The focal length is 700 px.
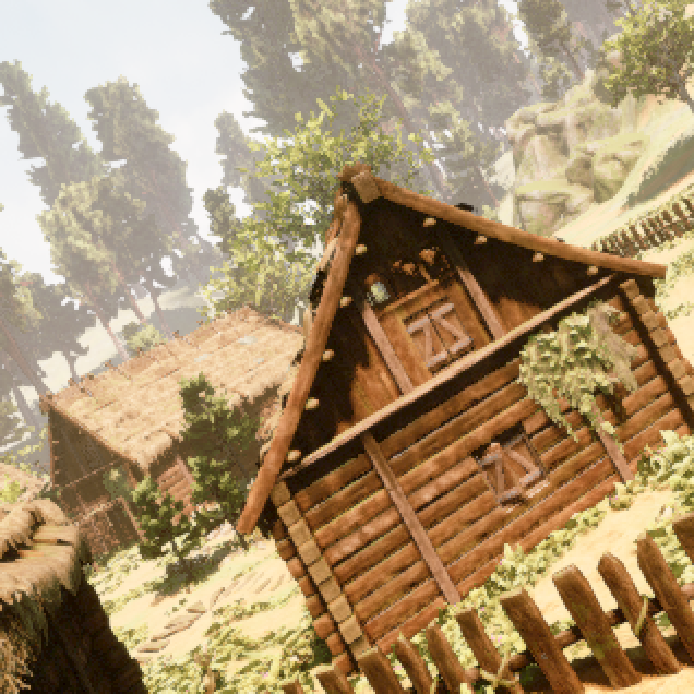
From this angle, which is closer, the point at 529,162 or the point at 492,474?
the point at 492,474

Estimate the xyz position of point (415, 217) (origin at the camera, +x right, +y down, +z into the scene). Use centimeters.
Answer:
(142, -264, 1377)

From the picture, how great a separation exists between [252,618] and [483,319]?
10.2 m

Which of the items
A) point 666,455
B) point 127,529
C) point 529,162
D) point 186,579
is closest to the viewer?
point 666,455

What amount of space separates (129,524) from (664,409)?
29.1 metres

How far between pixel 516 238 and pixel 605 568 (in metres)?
7.83

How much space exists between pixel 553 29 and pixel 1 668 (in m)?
72.7

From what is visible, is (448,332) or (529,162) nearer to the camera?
(448,332)

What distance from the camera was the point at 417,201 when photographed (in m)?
13.2

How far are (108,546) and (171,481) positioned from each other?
616cm

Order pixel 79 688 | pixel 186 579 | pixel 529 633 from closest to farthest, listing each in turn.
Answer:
pixel 529 633 → pixel 79 688 → pixel 186 579

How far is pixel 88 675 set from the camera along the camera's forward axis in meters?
13.0

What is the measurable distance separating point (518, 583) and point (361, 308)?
563cm

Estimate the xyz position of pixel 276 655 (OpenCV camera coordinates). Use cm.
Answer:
(-118, 599, 1607)

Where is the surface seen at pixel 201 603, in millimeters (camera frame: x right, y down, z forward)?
(-3758, 6940, 22789)

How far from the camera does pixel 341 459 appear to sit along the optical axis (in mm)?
13514

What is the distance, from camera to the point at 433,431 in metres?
13.6

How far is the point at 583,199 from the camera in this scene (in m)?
54.5

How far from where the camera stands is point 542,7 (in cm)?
6680

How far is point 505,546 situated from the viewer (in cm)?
1361

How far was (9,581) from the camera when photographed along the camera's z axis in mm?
9259

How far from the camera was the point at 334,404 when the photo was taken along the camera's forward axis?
13.8 meters

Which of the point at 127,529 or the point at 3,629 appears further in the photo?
the point at 127,529
